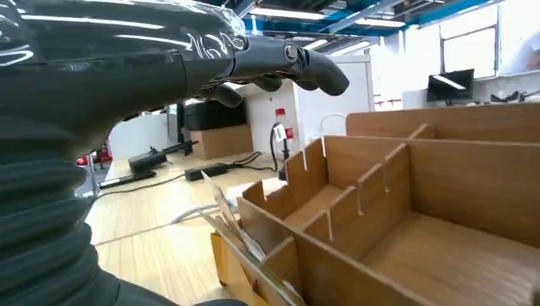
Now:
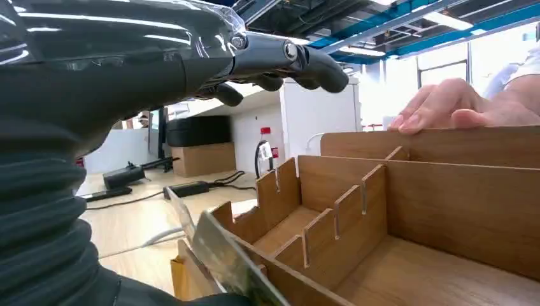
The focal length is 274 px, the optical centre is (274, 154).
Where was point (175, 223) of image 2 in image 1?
[198, 202]
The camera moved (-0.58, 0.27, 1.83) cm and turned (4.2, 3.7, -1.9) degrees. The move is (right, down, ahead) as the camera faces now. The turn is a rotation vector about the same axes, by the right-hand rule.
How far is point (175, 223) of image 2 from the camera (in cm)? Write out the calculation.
Same point in image 1: (198, 202)
Lens distortion: small
Without the rotation = (198, 202) rotated by (-4.2, -3.7, 1.9) degrees = (175, 221)
Disparity in y = 221 − 223 = -2 px, too small to triangulate
Estimated depth ≈ 47.0 cm
